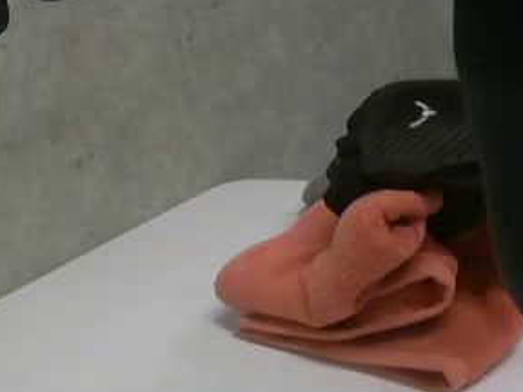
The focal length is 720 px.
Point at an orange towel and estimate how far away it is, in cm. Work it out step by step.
Position in the image: (356, 289)
Endpoints: (353, 364), (402, 191)
Apparent size = √((402 - 353)² + (364 - 191)²) = 180 px
Actual size ≈ 12.1 cm
Depth = focal length · actual size / apparent size = 720 · 12.1 / 180 = 48.4 cm
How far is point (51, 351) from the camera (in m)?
0.627
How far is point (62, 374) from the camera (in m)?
0.578
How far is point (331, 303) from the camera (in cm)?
47.6
